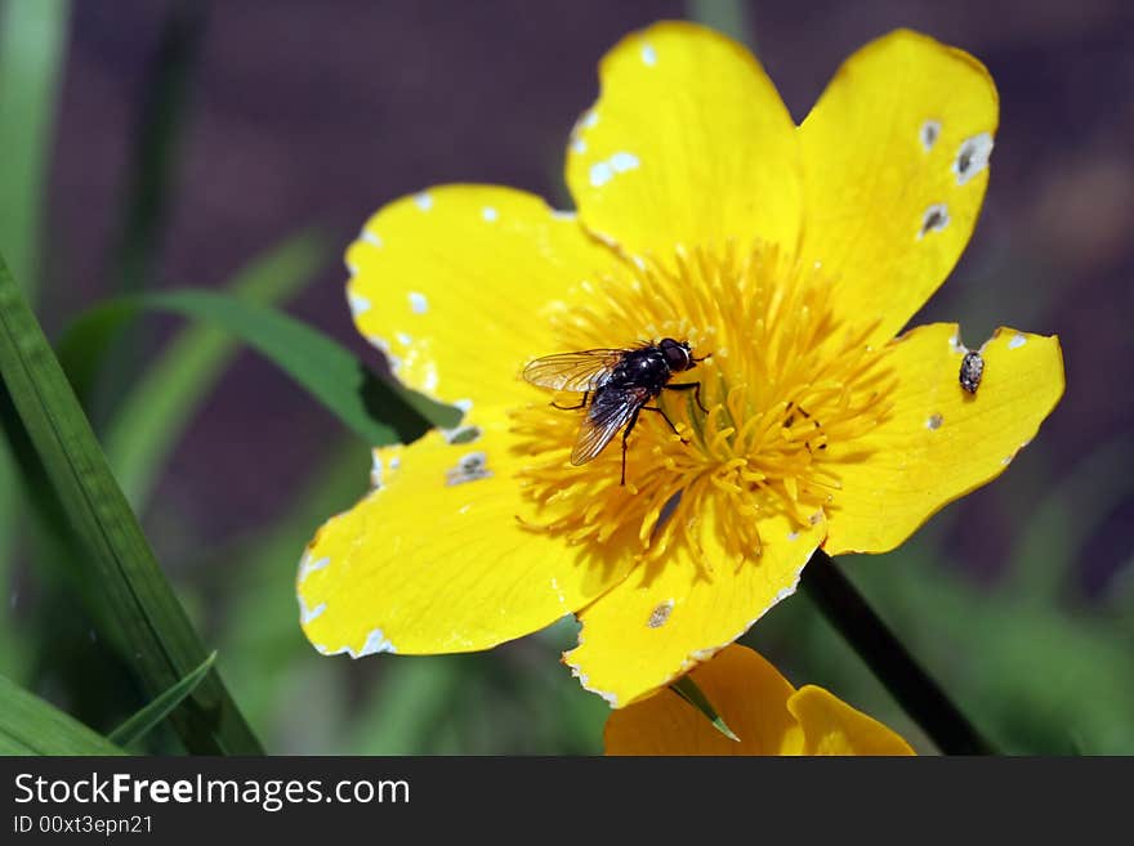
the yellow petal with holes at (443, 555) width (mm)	10
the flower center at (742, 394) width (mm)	20
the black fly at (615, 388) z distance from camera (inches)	3.8
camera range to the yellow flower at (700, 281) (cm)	10.6
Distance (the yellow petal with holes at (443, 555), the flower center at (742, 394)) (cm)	1.7
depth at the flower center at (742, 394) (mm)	99
